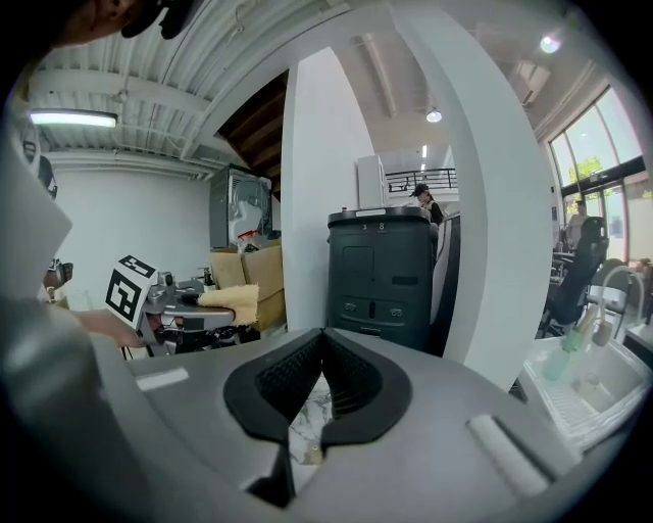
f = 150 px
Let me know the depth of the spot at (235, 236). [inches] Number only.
53.2
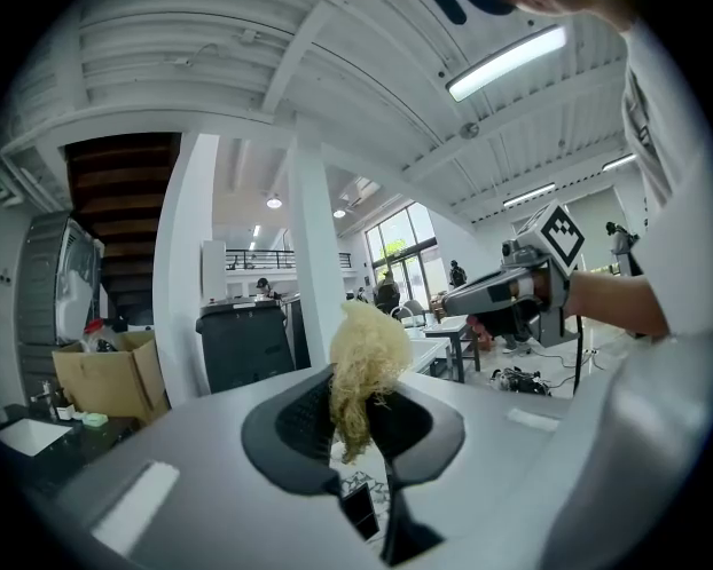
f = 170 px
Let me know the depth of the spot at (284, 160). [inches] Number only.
133.8
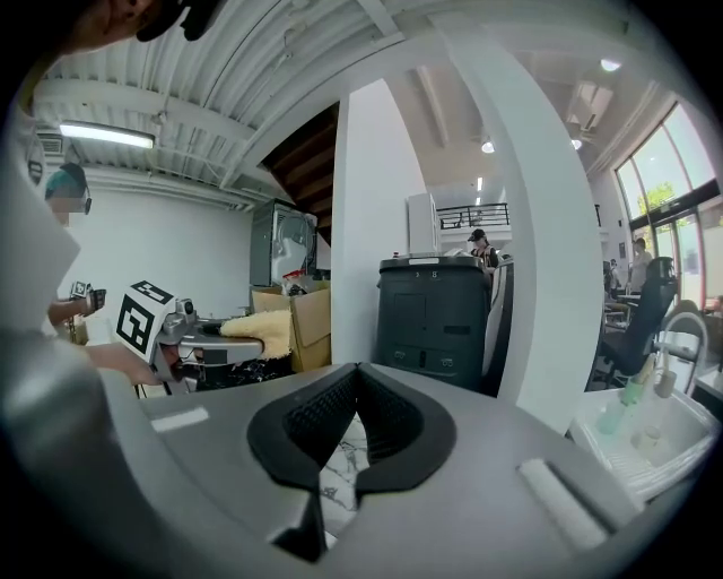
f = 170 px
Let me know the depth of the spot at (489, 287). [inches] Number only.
28.6
